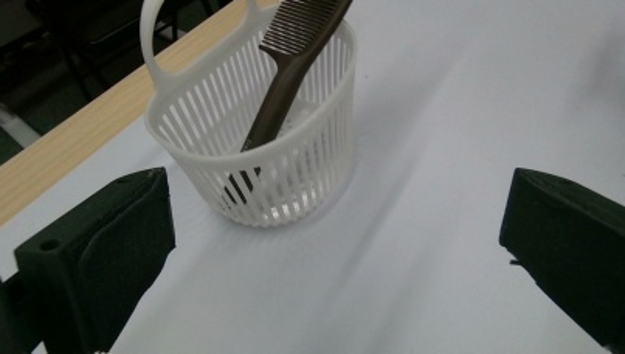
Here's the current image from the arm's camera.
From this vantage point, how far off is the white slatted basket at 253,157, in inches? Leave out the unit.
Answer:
6.5
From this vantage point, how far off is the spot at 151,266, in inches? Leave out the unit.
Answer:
3.2
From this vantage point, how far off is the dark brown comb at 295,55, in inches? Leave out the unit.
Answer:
8.6
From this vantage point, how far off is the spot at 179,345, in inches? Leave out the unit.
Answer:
7.8
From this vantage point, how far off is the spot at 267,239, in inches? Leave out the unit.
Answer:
9.2
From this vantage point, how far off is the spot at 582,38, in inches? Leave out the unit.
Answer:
13.3
